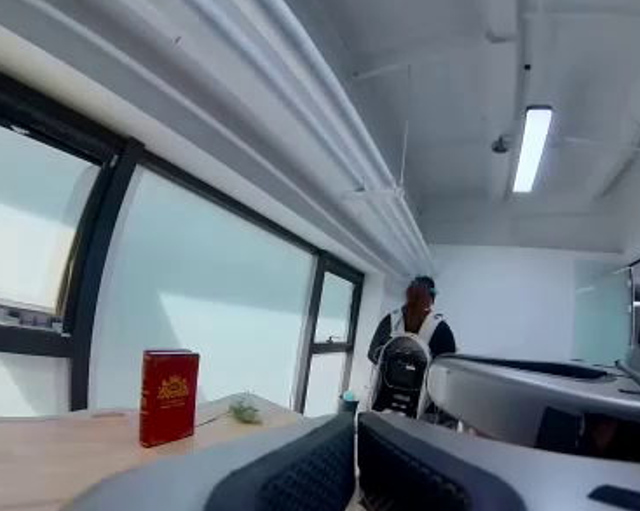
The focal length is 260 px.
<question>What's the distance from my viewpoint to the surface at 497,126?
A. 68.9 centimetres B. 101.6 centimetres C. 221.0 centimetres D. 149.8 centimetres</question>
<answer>C</answer>
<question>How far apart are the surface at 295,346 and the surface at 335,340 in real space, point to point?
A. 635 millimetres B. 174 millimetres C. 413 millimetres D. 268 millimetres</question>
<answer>A</answer>
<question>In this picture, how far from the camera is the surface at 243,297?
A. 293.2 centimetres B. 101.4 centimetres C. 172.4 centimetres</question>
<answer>C</answer>
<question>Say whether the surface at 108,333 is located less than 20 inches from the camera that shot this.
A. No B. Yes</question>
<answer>A</answer>
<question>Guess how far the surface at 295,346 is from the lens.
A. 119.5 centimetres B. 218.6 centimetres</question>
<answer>B</answer>
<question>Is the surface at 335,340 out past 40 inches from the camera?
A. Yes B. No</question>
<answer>A</answer>
